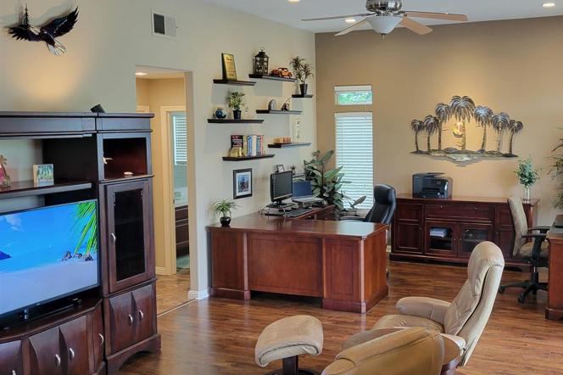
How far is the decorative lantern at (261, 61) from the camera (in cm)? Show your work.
Opposite edges: (261, 49), (261, 77)
True size ≈ 33.4 cm
Apparent size = 77 - 49 = 28 px
Focal length ≈ 650 px
Depth = focal length · true size / apparent size = 650 · 33.4 / 28 = 775.4 cm
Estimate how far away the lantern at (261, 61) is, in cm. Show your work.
Opposite edges: (261, 49), (261, 77)
True size ≈ 33.4 cm
Apparent size = 77 - 49 = 28 px
Depth = focal length · true size / apparent size = 650 · 33.4 / 28 = 775.4 cm
